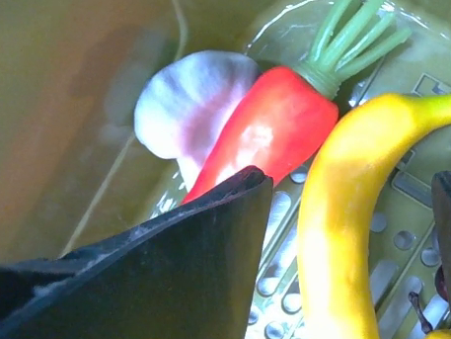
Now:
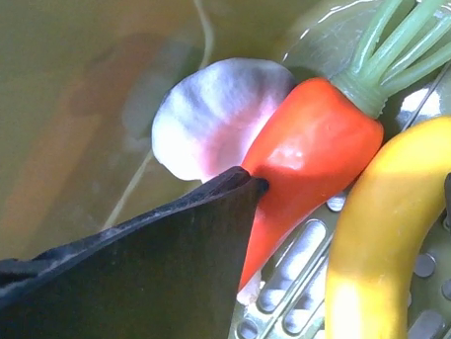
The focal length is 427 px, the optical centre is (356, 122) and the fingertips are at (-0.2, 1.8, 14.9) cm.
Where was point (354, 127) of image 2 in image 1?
[314, 106]
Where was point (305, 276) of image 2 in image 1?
[273, 245]
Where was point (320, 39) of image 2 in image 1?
[278, 32]
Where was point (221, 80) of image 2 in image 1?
[197, 69]
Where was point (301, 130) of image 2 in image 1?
[269, 110]
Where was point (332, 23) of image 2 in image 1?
[287, 18]
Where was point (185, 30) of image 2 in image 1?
[162, 24]
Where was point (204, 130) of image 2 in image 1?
[182, 113]
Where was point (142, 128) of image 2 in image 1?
[124, 112]
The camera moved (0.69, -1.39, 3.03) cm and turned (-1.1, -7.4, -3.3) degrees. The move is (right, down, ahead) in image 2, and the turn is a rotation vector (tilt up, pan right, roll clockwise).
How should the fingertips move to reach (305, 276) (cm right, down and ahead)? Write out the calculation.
In image 1: (273, 245)
Lens distortion: small
Without the rotation = (273, 245) rotated by (1.1, 7.4, 3.3) degrees = (323, 231)
Parallax in y = 231 - 276 = -45 px
Pixels from centre = 231 - 122 = 109 px
Depth = (focal length · move down - pixels from centre · move ahead) / parallax = (427 · (-1.39) - 109 · 3.03) / (-45) = (-593.53 - 330.27) / (-45) = -923.8 / (-45) = 20.5 cm
Right of the camera = (x - centre x) · depth / focal length = (305 - 356) · 20.5 / 427 = -2.4 cm
Down from the camera = (y - centre y) · depth / focal length = (276 - 122) · 20.5 / 427 = 7.4 cm
From the fingertips = (right, down, depth) - fingertips = (-2.4, 7.4, 20.5) - (-0.2, 1.8, 14.9) = (-2.2, 5.6, 5.6) cm
Would the fingertips close on that exact spot? no
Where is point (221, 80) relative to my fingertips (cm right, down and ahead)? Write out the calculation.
In image 1: (197, 69)
Lens distortion: small
Without the rotation = (197, 69) rotated by (1.1, 7.4, 3.3) degrees = (260, 56)
Parallax in x = 260 - 221 = 39 px
Pixels from centre = 260 - 356 = -96 px
Depth = (focal length · move right - pixels from centre · move ahead) / parallax = (427 · 0.69 - (-96) · 3.03) / 39 = (294.63 - (-290.88)) / 39 = 585.51 / 39 = 15.0 cm
Right of the camera = (x - centre x) · depth / focal length = (221 - 356) · 15.0 / 427 = -4.7 cm
Down from the camera = (y - centre y) · depth / focal length = (80 - 122) · 15.0 / 427 = -1.5 cm
From the fingertips = (right, down, depth) - fingertips = (-4.7, -1.5, 15.0) - (-0.2, 1.8, 14.9) = (-4.5, -3.3, 0.1) cm
Would the fingertips close on that exact spot? no
